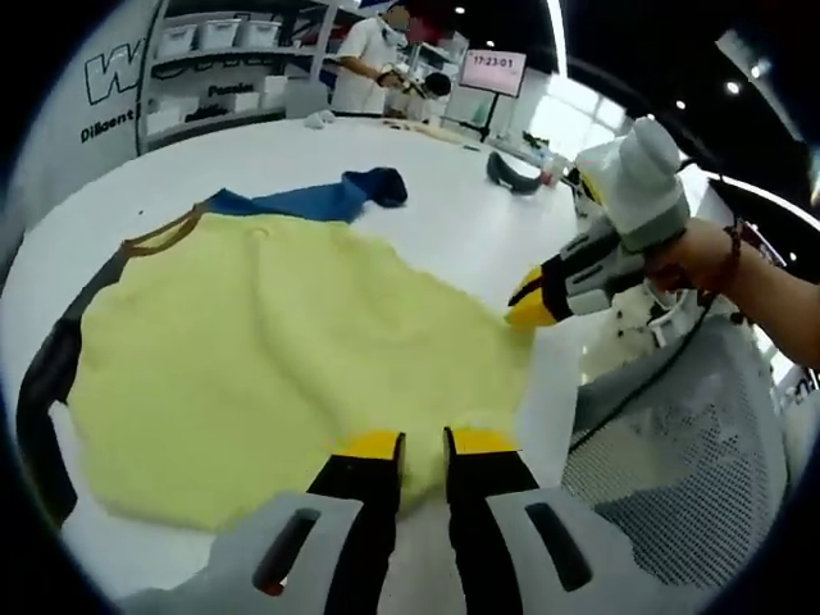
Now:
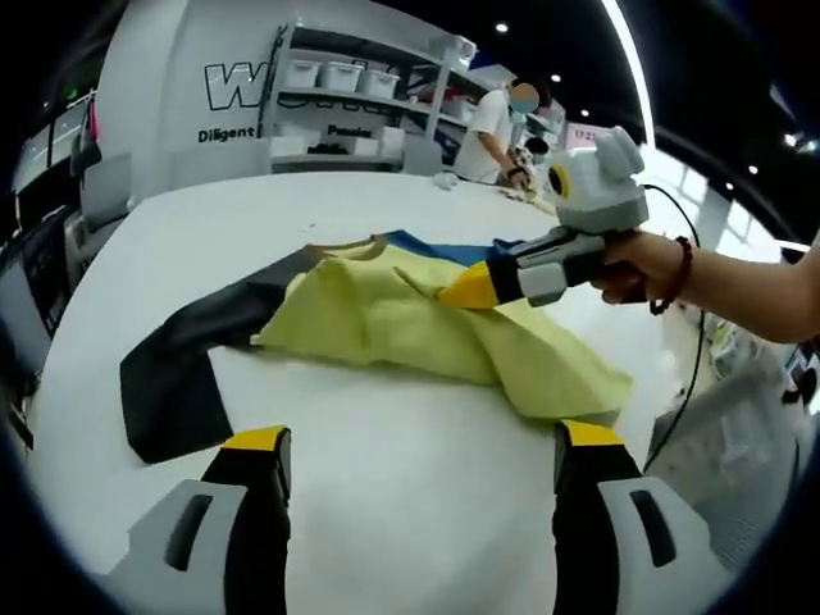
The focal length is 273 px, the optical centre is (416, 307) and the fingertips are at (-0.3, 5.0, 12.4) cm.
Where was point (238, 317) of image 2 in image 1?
[56, 368]
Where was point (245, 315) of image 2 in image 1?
[59, 365]
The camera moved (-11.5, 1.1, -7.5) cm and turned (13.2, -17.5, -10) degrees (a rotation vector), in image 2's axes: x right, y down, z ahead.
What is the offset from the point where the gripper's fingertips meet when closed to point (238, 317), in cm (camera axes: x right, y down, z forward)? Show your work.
Match in image 1: (56, 368)
Lens distortion: too large to triangulate
Depth ≈ 21.1 cm
Right of the camera ≈ -16.2 cm
Down from the camera ≈ 0.9 cm
From the fingertips = (right, down, depth) - fingertips = (-16.2, 0.9, 21.1) - (-0.3, 5.0, 12.4) = (-15.9, -4.1, 8.7) cm
Is that point where the fingertips would close? no
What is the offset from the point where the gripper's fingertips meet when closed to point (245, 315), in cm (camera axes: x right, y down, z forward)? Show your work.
Match in image 1: (59, 365)
Lens distortion: too large to triangulate
Depth ≈ 21.4 cm
Right of the camera ≈ -15.6 cm
Down from the camera ≈ 0.8 cm
From the fingertips = (right, down, depth) - fingertips = (-15.6, 0.8, 21.4) - (-0.3, 5.0, 12.4) = (-15.3, -4.2, 9.0) cm
Is that point where the fingertips would close? no
